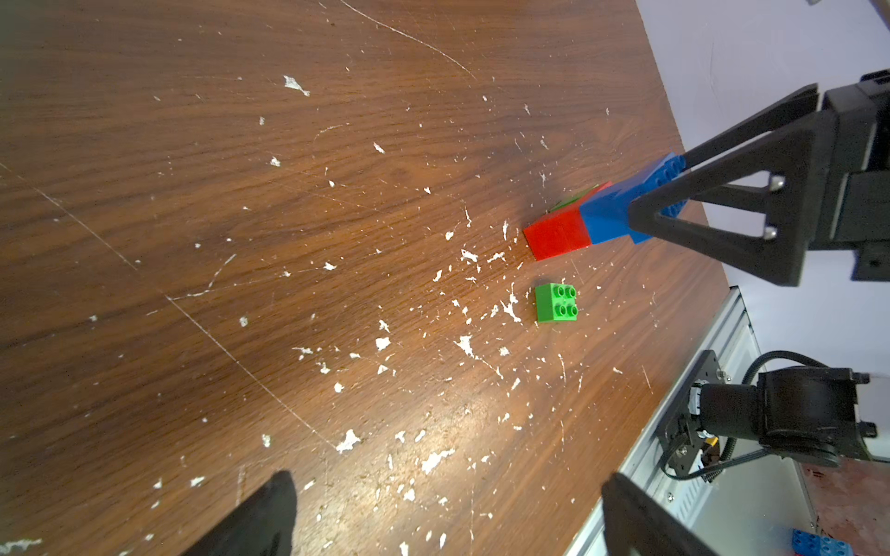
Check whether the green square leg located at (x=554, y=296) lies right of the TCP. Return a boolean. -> True
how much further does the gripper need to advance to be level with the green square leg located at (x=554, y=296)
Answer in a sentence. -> Measured along the approach axis, the fingertips are short of the green square leg located at (x=554, y=296) by 7.4 inches.
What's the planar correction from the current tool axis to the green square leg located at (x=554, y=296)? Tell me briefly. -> Shift 3.9 inches right and 1.8 inches down.
